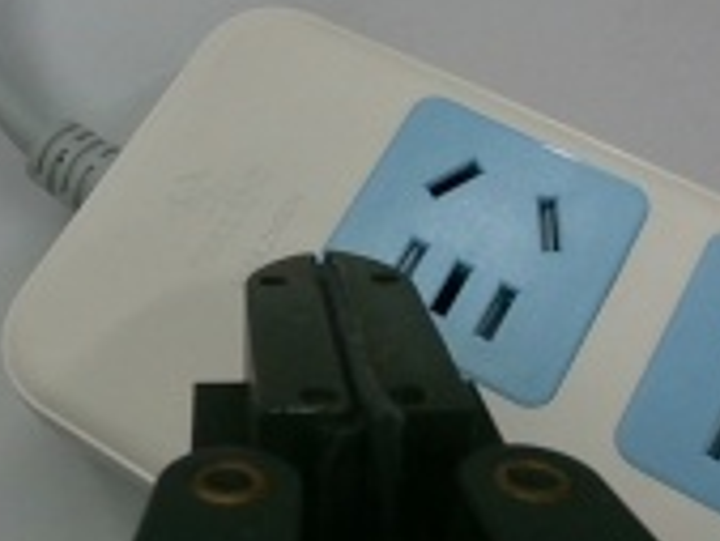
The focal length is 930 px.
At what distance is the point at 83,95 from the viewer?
0.548 feet

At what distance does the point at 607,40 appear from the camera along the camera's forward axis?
0.171 metres

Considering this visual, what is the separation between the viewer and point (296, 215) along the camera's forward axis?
12.6 cm

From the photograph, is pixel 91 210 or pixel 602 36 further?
pixel 602 36

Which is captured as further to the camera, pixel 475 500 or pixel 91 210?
pixel 91 210

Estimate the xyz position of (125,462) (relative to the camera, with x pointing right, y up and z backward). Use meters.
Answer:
(-0.030, -0.024, -0.114)

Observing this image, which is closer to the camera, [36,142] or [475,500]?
[475,500]

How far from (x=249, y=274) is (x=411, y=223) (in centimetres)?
2.3

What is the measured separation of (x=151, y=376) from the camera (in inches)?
4.62

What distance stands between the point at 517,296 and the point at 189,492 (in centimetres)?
6.3

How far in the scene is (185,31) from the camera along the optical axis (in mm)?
172

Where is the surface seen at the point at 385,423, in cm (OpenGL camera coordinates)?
(0.2, -1.3, -7.7)

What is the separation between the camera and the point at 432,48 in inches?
6.71

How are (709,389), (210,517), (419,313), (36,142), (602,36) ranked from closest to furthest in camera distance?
(210,517) → (419,313) → (709,389) → (36,142) → (602,36)

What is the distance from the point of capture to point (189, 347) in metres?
0.119

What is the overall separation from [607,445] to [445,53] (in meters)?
0.083

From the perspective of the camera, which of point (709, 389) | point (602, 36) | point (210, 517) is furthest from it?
point (602, 36)

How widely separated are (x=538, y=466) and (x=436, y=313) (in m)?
0.046

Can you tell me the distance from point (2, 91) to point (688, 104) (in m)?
0.117

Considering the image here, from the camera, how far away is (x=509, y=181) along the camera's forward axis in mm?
127

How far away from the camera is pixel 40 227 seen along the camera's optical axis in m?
0.157

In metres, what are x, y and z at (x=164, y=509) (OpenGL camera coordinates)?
(-0.015, -0.018, -0.067)
